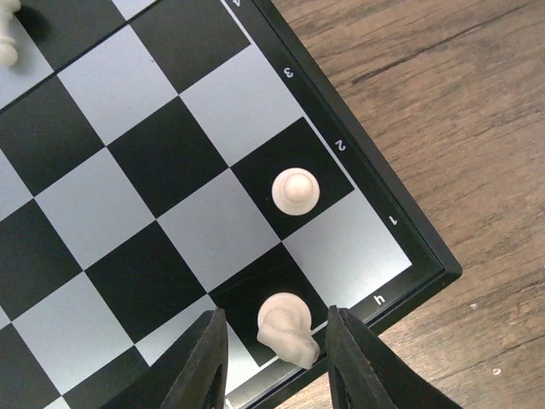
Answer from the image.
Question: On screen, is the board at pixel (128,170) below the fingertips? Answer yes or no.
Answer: no

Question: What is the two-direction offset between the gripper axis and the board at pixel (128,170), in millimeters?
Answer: 53 millimeters left and 34 millimeters up

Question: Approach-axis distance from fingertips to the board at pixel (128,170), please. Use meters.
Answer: 0.041 meters

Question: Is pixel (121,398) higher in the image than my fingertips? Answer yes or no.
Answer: no

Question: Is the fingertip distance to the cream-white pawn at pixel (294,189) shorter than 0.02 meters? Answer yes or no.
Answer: no

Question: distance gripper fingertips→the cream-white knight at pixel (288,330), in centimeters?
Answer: 0.3 centimeters

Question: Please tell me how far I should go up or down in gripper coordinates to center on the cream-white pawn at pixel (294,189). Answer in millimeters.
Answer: 36 millimeters up

